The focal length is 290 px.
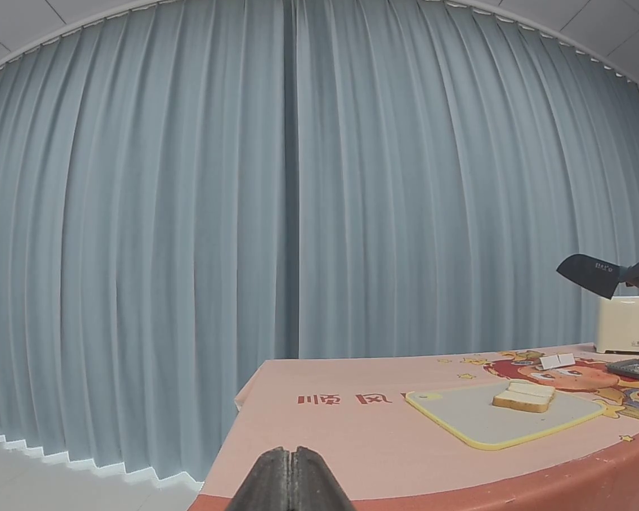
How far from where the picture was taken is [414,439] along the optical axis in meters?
0.280

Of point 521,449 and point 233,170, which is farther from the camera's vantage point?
point 233,170

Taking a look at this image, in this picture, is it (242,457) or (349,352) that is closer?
(242,457)

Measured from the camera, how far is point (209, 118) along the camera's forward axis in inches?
50.69

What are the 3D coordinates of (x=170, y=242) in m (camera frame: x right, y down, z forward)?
(-0.665, -0.076, 1.218)

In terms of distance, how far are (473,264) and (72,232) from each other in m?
1.934

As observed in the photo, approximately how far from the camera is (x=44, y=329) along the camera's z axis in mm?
1069

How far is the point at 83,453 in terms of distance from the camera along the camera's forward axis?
3.296ft

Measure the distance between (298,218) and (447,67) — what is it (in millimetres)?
1203

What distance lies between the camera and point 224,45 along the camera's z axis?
53.44 inches

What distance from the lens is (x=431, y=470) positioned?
0.706ft

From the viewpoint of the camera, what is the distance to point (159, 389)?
1118 mm

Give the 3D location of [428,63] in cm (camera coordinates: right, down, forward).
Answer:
(59.9, -104.4, 143.2)

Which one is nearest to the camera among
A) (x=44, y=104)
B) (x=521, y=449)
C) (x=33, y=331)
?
(x=521, y=449)

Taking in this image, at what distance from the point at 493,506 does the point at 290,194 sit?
1.222 meters

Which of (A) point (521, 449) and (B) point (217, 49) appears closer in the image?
(A) point (521, 449)

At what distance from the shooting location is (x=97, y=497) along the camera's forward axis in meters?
0.800

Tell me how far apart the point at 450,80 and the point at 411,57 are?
0.237 m

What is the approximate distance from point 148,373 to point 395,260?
1.217 metres

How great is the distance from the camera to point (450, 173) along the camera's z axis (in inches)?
52.79

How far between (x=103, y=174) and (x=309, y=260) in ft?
3.624

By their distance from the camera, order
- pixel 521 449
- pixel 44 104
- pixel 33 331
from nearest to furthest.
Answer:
pixel 521 449 < pixel 33 331 < pixel 44 104

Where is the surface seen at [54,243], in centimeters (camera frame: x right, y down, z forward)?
(-132.7, -11.4, 113.0)
